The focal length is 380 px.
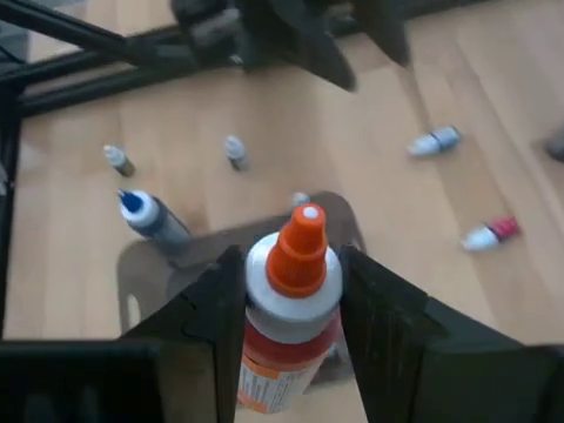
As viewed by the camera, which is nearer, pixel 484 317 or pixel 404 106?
pixel 484 317

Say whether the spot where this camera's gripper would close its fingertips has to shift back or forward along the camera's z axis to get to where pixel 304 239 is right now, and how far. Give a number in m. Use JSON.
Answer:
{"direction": "back", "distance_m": 0.025}

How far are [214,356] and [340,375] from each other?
29.9cm

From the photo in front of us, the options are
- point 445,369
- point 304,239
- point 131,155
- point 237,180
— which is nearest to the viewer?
point 445,369

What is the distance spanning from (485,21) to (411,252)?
0.29m

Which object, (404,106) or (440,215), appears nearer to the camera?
(440,215)

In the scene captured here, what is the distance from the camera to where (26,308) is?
383 millimetres

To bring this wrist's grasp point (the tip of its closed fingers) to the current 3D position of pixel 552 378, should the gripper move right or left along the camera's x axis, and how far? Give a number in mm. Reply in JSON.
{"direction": "right", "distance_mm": 25}

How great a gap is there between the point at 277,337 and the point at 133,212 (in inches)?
9.42

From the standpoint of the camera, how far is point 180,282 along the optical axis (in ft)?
1.23

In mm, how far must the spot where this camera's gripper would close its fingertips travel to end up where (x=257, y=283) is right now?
16

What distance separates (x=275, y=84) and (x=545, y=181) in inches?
11.71

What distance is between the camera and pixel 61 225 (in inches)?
16.36

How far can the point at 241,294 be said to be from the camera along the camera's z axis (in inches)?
3.67

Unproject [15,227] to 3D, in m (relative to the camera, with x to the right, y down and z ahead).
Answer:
(-0.314, 0.019, 0.422)

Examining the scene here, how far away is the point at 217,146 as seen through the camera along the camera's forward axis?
1.419 feet

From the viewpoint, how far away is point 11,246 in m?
0.41

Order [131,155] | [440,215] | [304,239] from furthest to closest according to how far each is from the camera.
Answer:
[131,155]
[440,215]
[304,239]

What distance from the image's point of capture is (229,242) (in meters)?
0.38

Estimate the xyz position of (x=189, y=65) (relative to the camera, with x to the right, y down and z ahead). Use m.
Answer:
(-0.114, -0.180, 0.459)

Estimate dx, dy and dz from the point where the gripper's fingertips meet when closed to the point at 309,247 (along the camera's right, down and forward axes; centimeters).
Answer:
(0.4, -1.0, -2.4)

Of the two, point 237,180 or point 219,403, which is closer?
point 219,403

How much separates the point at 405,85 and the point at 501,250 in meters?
0.20

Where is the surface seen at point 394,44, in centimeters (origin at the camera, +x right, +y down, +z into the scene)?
(6.5, -9.8, 22.8)

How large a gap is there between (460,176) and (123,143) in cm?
37.5

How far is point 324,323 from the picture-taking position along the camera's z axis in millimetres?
99

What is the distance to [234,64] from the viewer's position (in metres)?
0.46
